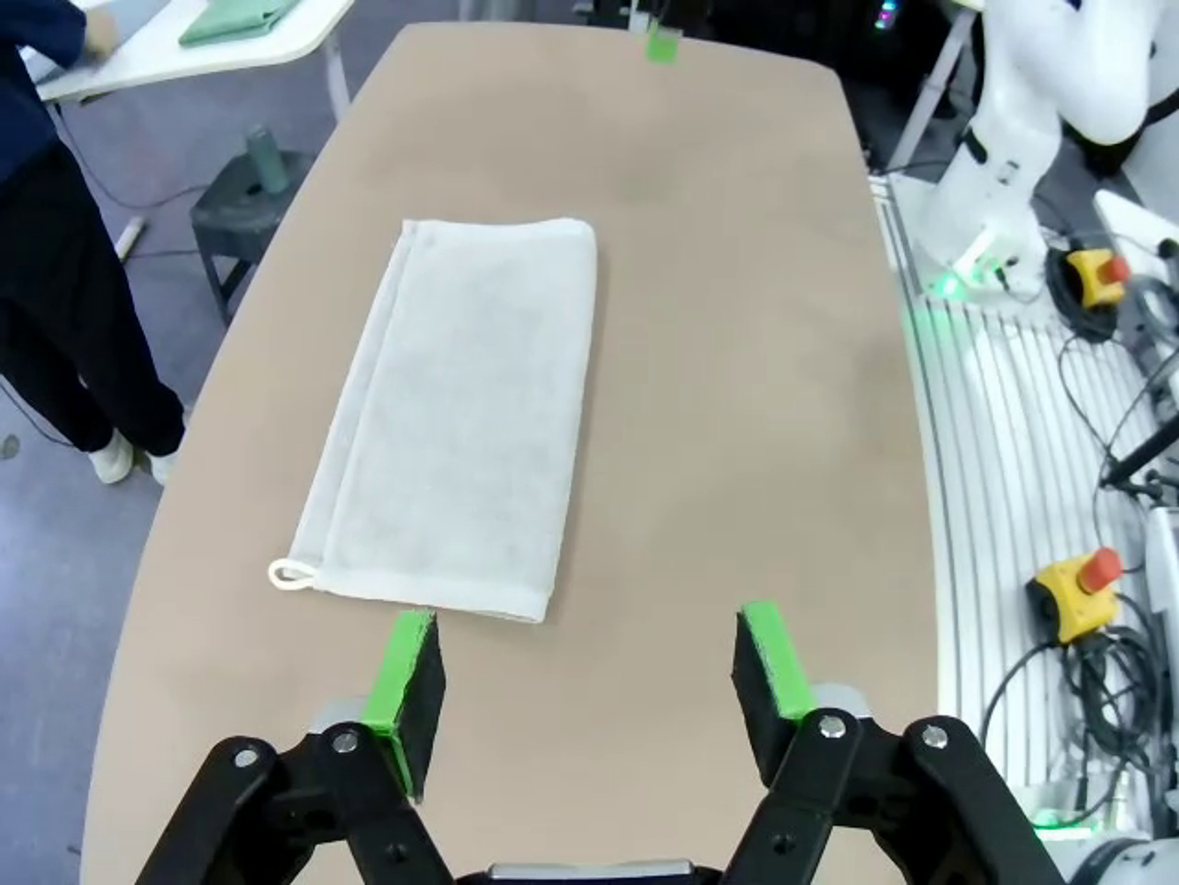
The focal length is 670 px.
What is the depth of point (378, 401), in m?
0.499
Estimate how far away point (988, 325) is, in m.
0.754
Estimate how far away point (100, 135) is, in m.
2.023
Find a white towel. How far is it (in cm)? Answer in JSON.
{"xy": [459, 432], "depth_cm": 48.9}
